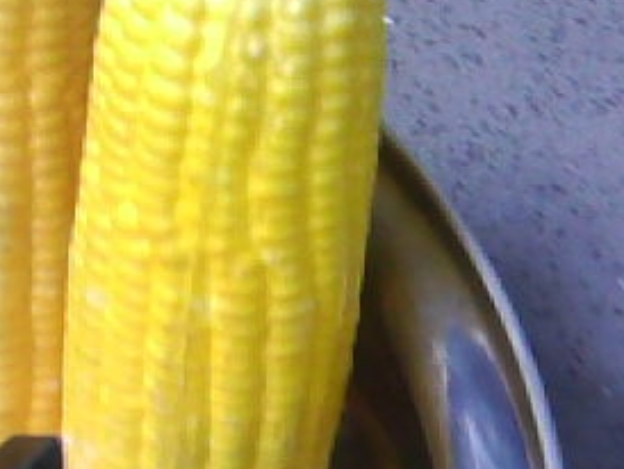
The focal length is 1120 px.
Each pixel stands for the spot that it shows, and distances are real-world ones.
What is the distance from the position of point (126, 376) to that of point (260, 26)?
66 millimetres

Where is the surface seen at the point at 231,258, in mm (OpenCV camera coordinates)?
(-12, 4, 170)

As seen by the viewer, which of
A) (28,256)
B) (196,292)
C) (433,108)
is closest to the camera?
(196,292)

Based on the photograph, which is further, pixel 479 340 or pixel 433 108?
pixel 433 108

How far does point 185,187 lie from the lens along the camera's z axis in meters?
0.165

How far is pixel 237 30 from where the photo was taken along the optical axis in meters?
0.154

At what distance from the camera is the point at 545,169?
1.186 feet

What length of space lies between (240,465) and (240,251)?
4.6 centimetres

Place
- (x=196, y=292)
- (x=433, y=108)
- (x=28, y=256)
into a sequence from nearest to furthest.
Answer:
(x=196, y=292)
(x=28, y=256)
(x=433, y=108)

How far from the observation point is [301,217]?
171 mm

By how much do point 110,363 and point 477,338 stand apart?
0.062 metres

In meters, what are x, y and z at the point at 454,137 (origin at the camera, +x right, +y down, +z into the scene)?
(0.047, -0.032, 0.371)

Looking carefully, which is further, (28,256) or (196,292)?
(28,256)

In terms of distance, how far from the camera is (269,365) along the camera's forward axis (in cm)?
18.4

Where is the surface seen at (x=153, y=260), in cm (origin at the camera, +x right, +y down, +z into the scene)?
(-2.4, 0.4, 17.3)

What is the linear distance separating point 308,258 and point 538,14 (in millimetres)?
243

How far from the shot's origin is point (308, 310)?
0.591ft

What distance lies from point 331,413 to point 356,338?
0.048 feet

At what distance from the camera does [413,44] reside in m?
0.391

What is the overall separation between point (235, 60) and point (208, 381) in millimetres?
57

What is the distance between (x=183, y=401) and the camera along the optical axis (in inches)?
7.31

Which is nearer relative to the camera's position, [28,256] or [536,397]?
[536,397]

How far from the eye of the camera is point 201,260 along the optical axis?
0.171 m
